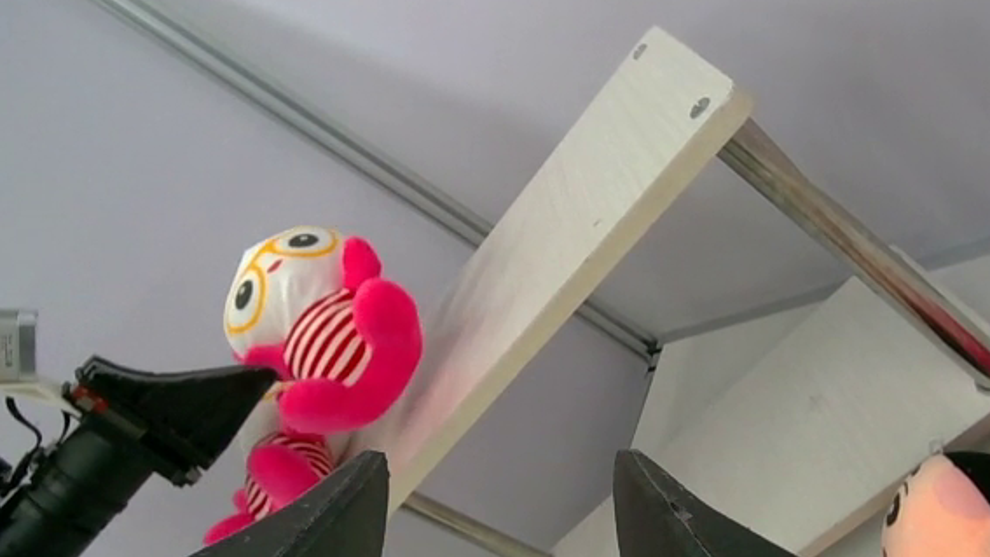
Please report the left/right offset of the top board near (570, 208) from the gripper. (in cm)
3.8 centimetres to the right.
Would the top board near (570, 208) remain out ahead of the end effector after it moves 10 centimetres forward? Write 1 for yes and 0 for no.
1
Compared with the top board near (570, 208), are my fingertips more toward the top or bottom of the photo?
Bottom.
